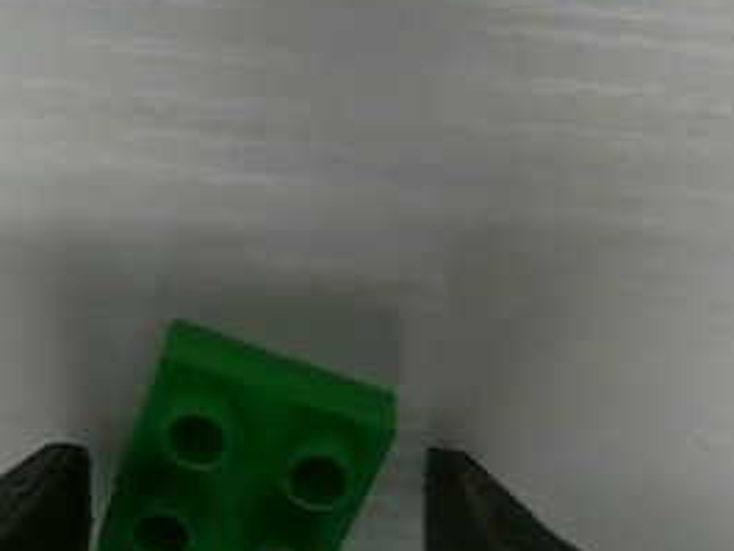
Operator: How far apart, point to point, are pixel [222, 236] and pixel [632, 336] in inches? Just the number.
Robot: 2.1
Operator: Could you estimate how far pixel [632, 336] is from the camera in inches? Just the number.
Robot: 5.6
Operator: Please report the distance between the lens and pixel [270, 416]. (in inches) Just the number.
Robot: 5.4
